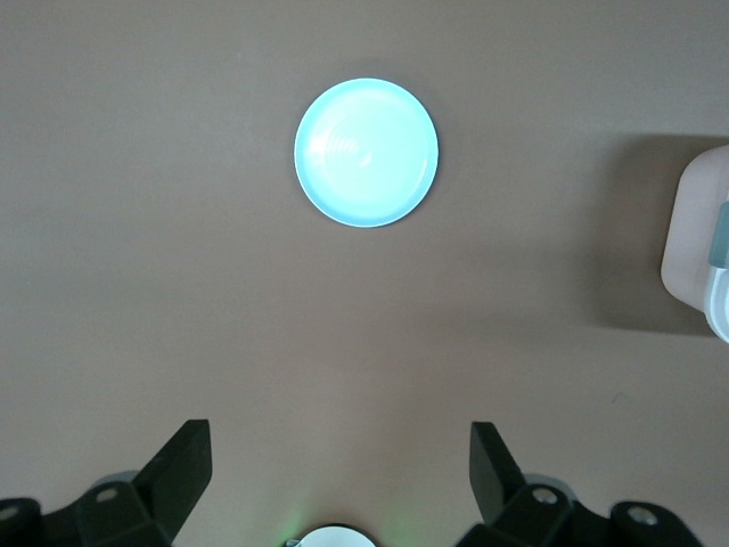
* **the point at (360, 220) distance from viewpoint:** 23.2 inches
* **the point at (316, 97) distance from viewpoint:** 22.6 inches
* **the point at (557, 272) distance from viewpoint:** 23.5 inches
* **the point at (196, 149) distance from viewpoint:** 23.6 inches
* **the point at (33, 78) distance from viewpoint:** 23.5 inches
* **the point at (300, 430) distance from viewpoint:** 26.6 inches
